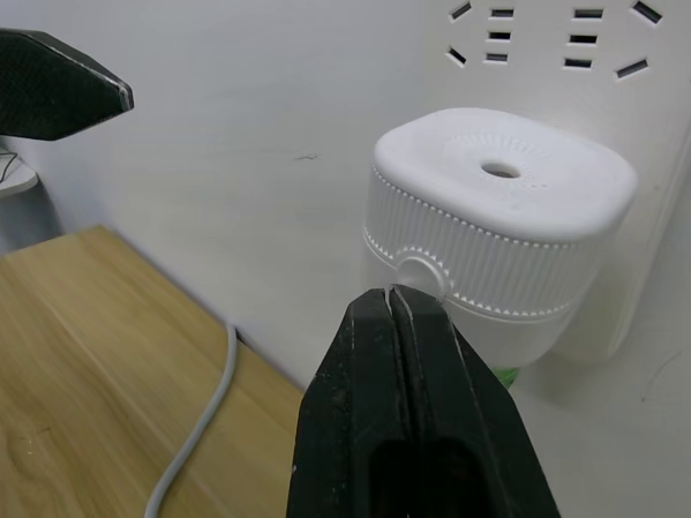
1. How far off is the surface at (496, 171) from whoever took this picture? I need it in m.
0.110 meters
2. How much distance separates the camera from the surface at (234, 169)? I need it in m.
0.327 meters
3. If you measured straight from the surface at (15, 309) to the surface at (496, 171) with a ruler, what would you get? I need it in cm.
49.0 centimeters
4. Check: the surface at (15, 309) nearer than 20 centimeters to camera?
no
